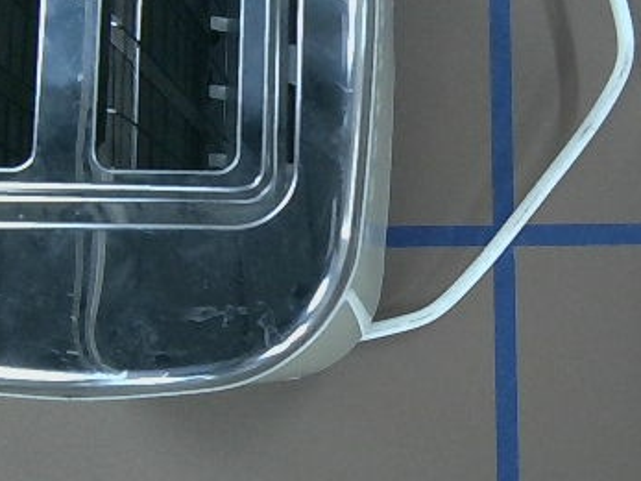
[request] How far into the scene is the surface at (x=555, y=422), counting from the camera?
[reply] 14.8 inches
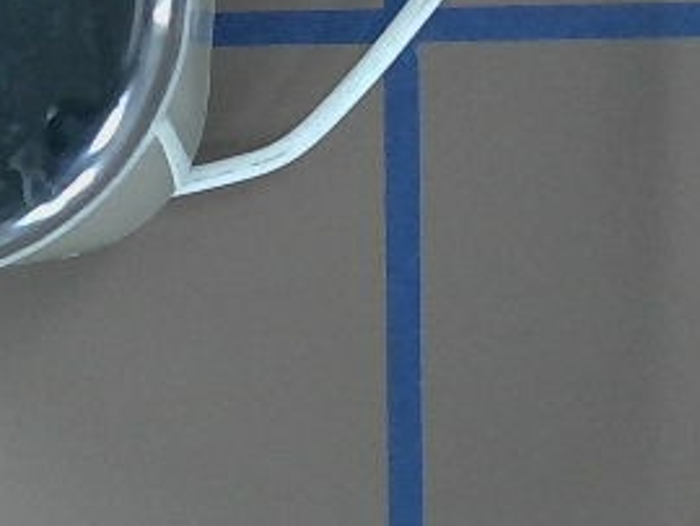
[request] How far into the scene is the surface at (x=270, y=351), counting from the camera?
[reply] 13.8 inches
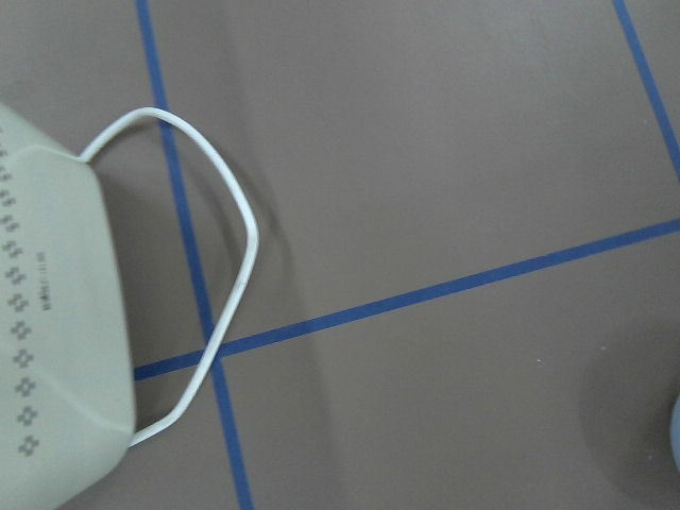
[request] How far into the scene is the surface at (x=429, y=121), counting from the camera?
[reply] 15.9 inches
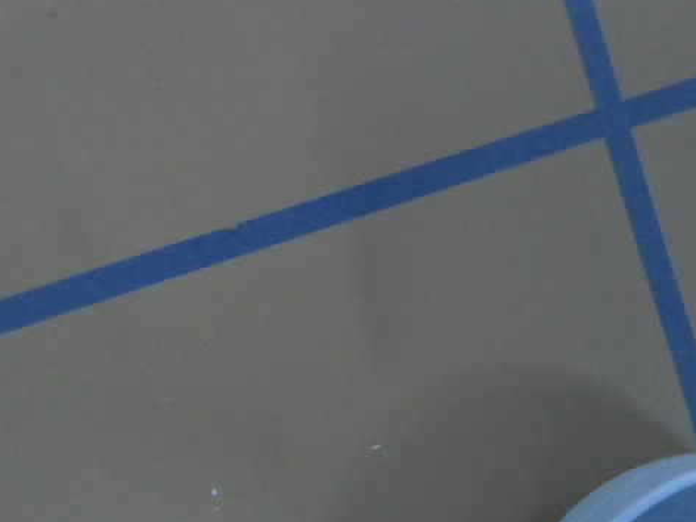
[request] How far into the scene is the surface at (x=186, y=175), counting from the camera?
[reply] 8.1 inches
